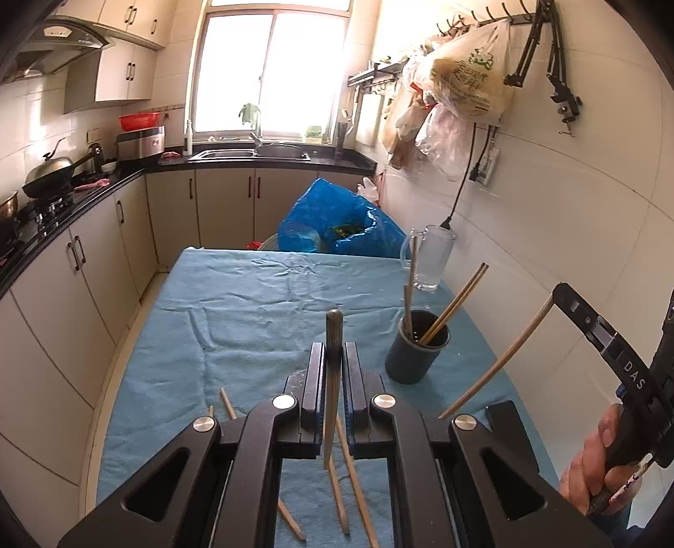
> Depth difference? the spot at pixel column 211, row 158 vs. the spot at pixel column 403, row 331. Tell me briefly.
3.2 feet more distance.
